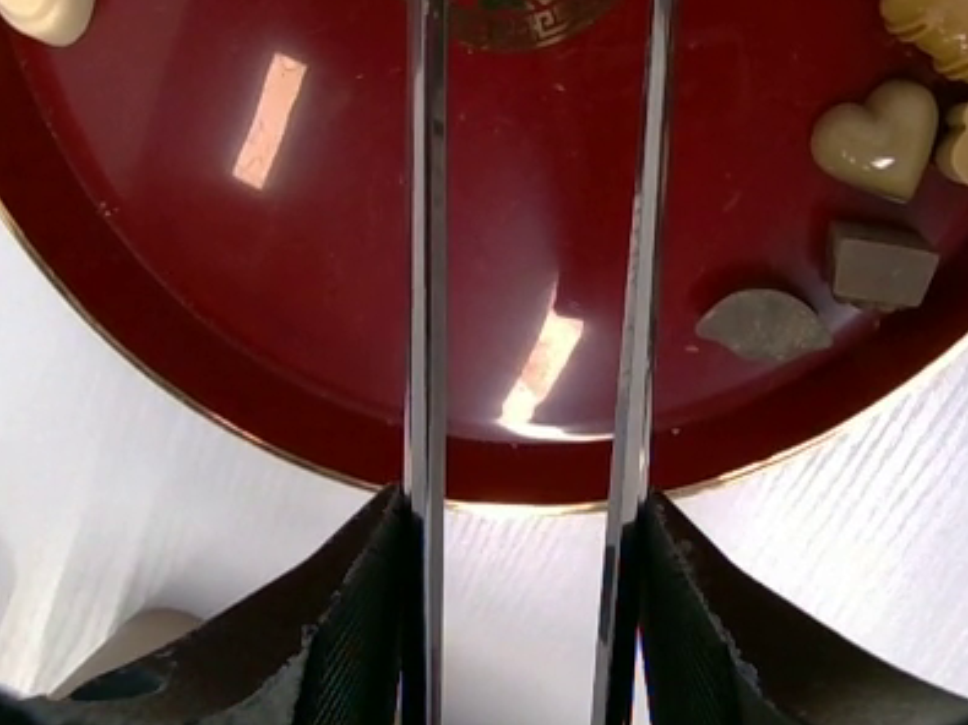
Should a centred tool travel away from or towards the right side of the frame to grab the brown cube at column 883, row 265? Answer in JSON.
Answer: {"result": "towards"}
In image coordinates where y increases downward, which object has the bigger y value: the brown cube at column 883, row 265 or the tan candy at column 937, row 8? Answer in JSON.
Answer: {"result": "the brown cube"}
